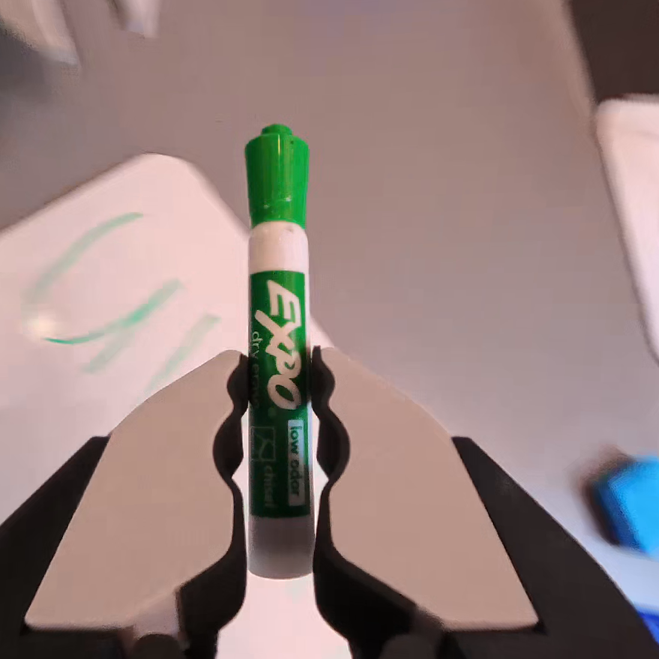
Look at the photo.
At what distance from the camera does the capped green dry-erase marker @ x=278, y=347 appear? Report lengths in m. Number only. 0.125
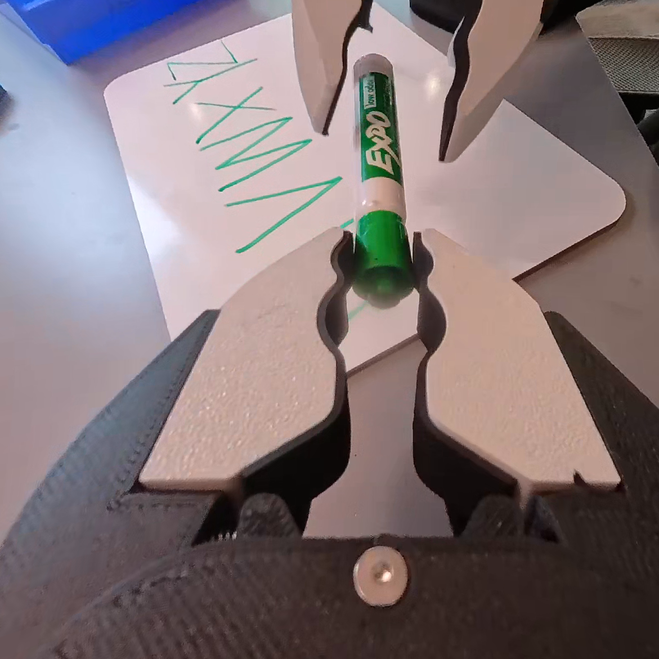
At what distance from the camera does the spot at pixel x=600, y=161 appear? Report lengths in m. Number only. 0.221
